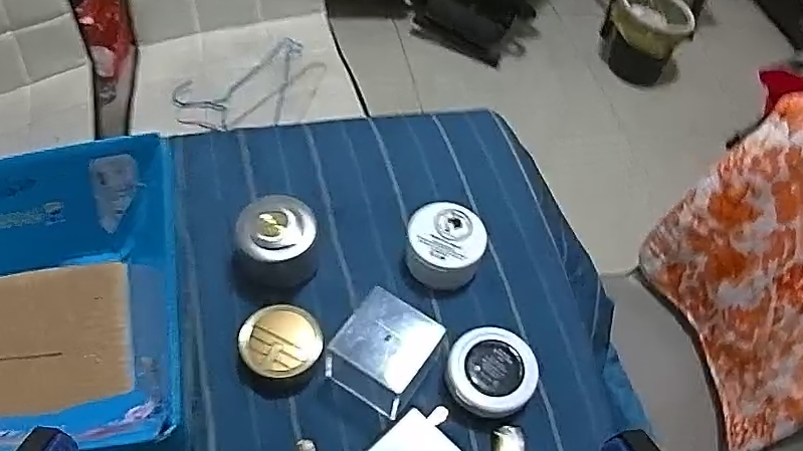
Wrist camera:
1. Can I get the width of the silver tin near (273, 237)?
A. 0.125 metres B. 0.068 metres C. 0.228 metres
B
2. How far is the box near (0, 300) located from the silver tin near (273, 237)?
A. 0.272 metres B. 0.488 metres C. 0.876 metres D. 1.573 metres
A
